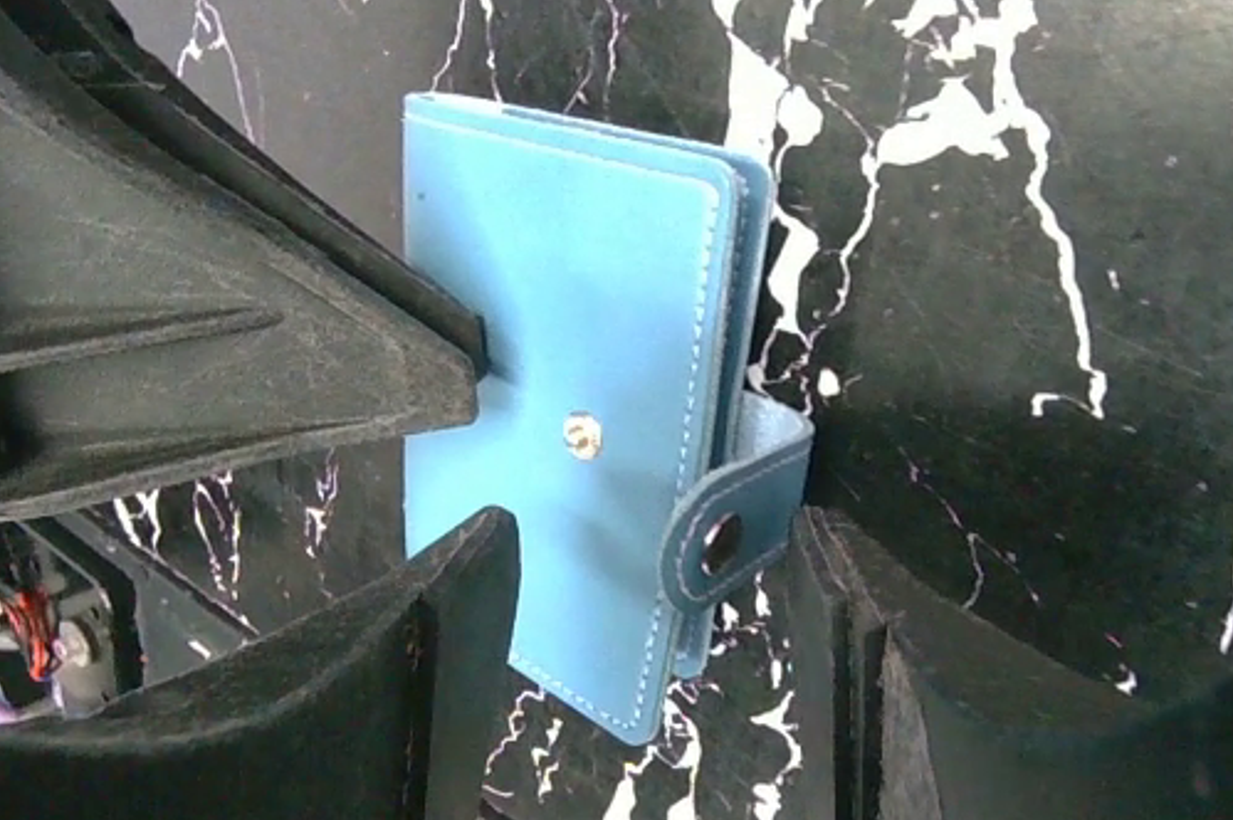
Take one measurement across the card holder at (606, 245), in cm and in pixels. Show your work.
Physical size ≈ 10.6 cm
Edge pixels: (609, 127), (609, 729)
Apparent size = 729 - 127 = 602 px
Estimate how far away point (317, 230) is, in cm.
16.4
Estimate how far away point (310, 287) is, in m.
0.150
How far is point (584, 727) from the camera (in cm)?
22.2
